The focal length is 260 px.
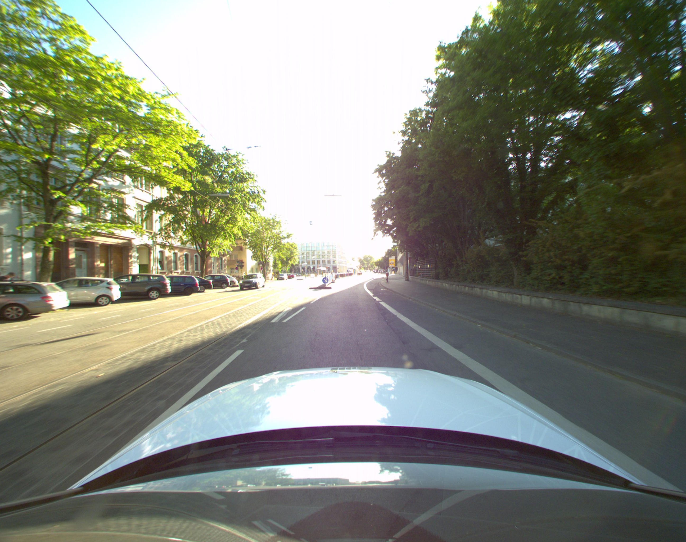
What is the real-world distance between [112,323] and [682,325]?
15105mm

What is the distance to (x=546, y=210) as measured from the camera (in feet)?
36.4

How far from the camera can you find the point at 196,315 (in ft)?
32.3

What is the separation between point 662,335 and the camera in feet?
16.6

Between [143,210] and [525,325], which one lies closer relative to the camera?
[525,325]

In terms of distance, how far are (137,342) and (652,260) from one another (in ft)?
41.1

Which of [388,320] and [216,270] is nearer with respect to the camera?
[388,320]

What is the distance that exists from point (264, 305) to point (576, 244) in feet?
38.9

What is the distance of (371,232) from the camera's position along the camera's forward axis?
27173 millimetres

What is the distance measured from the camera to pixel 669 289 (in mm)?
5811

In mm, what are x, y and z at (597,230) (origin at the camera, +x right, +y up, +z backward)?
(5710, 890, -5864)

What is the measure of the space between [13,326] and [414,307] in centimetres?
1450

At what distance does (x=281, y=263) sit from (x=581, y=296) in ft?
229

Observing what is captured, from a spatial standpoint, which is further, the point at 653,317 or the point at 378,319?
the point at 378,319

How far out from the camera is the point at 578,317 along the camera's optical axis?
708 centimetres

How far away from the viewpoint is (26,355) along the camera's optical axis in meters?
5.24

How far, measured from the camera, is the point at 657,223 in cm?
580

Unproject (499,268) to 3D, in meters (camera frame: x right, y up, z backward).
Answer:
(7.53, 0.06, -12.72)

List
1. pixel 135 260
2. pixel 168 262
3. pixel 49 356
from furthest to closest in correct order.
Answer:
pixel 168 262 → pixel 135 260 → pixel 49 356

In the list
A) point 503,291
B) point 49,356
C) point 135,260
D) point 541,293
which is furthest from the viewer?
point 135,260

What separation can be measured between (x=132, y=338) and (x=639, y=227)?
1263 cm

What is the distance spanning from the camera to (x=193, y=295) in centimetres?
2071

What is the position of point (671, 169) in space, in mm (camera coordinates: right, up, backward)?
(6524, 1996, -5182)
